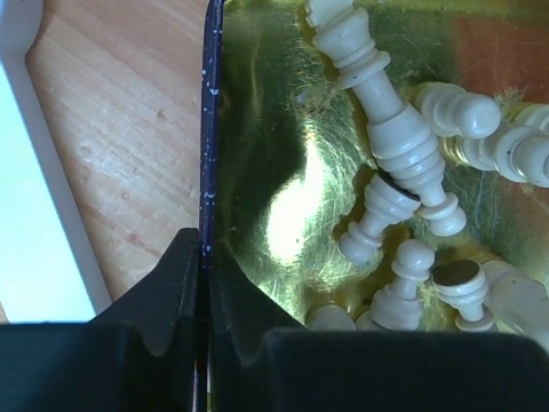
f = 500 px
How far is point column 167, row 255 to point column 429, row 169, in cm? They're about 8.4 cm apart.
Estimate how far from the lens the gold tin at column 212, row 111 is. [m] Looks like 0.121 m.
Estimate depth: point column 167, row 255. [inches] Depth: 4.7 in.
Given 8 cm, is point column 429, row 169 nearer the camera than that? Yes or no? No
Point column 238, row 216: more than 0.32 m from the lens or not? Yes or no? No
